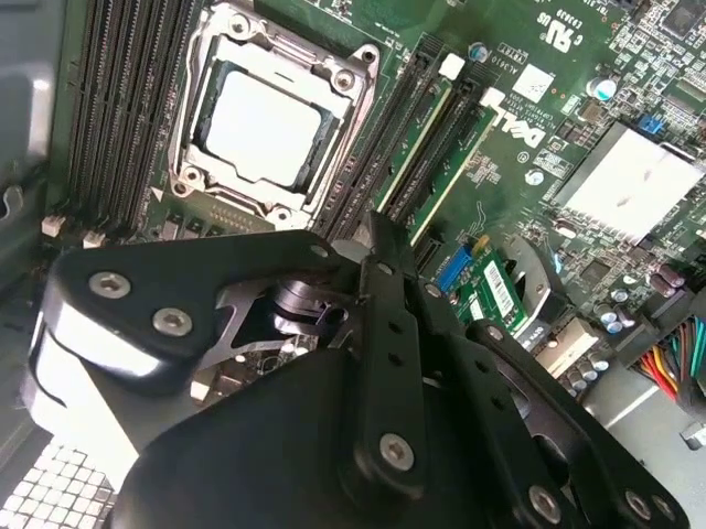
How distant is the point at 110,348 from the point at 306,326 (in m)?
0.052

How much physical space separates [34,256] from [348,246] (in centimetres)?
19.1

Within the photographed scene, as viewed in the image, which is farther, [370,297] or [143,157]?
[143,157]

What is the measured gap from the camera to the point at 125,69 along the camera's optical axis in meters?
0.186

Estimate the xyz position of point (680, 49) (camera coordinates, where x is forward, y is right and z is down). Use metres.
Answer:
(0.173, 0.132, -0.085)

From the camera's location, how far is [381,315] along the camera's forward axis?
97 millimetres

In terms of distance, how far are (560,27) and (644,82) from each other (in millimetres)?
44

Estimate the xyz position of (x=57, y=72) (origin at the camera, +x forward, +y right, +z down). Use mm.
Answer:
(189, -128, -83)

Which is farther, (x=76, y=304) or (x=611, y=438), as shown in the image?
(x=611, y=438)

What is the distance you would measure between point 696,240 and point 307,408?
231 mm

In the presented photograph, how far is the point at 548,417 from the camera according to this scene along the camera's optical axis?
102mm

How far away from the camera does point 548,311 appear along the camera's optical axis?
160 millimetres

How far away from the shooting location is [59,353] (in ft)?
0.234

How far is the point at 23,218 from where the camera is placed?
0.215 meters

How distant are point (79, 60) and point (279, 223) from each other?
0.110 m

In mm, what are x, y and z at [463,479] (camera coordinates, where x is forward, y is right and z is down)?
(73, 19, 37)

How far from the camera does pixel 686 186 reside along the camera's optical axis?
19.1 centimetres

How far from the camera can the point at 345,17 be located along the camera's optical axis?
6.81 inches

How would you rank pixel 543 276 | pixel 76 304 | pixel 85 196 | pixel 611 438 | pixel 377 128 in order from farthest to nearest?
1. pixel 85 196
2. pixel 377 128
3. pixel 543 276
4. pixel 611 438
5. pixel 76 304

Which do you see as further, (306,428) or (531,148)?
(531,148)

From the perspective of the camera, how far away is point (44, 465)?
200mm

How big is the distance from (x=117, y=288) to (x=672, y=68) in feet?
0.710

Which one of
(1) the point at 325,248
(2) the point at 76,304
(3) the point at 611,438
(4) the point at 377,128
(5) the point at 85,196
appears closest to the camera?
(2) the point at 76,304
